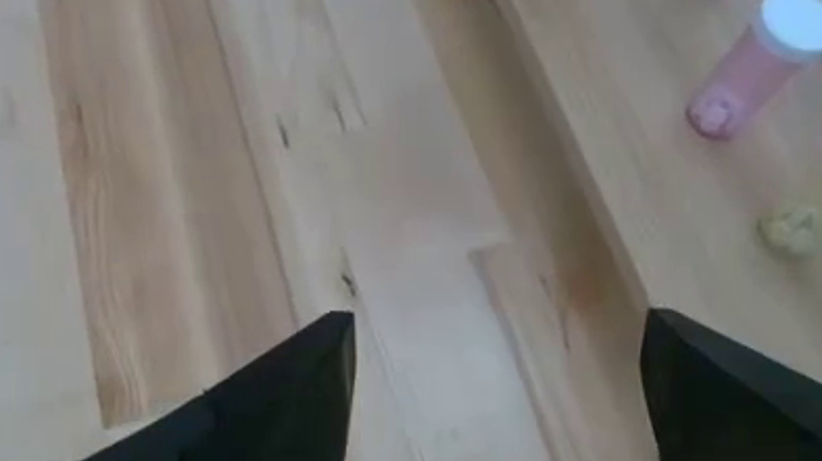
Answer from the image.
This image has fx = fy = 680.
- Give me the longest visible dimension of the pink medicine bottle at (x=789, y=34).
- It's 6.4 centimetres long.
- The pink medicine bottle at (x=789, y=34) — how wide is it in reality?
- My estimate is 2.3 centimetres.
- camera to the pink medicine bottle at (x=789, y=34) distance pls
- 22.1 centimetres or so.
